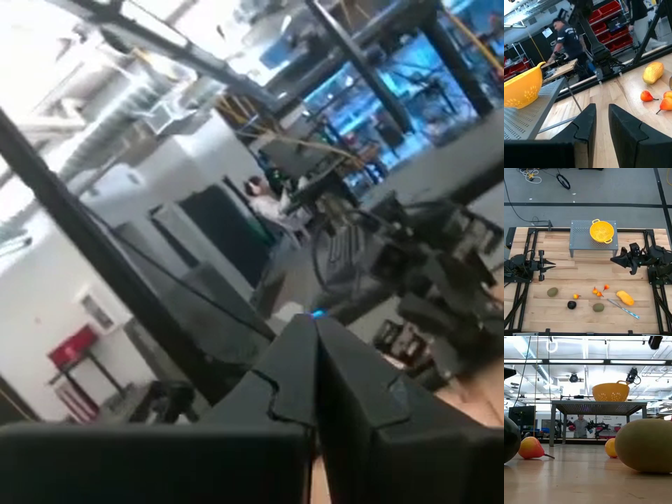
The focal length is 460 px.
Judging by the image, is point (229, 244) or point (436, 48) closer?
point (436, 48)

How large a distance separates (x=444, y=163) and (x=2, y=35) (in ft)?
10.742

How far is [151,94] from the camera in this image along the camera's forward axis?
4.774 meters

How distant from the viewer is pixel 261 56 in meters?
4.610

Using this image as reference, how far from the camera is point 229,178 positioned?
501.3 centimetres

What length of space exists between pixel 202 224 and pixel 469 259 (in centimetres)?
465.4

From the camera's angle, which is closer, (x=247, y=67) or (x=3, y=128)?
(x=3, y=128)

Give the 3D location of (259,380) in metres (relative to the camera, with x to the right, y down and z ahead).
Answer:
(0.001, 0.020, 0.071)

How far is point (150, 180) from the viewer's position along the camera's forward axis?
16.710ft

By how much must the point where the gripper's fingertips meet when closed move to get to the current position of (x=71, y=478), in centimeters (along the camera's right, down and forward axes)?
(-3.1, -0.2, -7.2)

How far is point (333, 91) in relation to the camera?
4540 millimetres

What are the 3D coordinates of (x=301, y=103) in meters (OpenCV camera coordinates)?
(0.515, -1.516, 4.599)

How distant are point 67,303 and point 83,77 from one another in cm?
222.4

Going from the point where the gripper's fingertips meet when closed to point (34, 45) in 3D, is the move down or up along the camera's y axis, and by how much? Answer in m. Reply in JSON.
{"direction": "up", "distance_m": 1.597}

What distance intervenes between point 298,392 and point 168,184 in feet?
16.901

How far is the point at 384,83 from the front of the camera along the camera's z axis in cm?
97.2

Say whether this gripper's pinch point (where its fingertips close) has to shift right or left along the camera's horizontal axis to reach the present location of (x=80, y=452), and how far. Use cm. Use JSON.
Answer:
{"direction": "left", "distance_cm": 3.0}

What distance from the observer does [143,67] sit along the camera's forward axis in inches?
180.90

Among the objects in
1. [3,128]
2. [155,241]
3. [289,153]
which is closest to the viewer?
[3,128]

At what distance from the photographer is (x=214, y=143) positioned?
16.353 feet

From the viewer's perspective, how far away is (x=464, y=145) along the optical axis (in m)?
1.196

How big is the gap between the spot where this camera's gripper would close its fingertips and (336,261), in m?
1.149

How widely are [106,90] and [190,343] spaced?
456.5 cm

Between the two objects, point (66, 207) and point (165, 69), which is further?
point (165, 69)

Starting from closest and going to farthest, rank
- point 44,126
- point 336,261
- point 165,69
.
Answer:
1. point 336,261
2. point 44,126
3. point 165,69

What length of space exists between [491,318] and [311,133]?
4152 millimetres

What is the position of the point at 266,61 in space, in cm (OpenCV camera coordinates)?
(15.9, -194.3, 461.4)
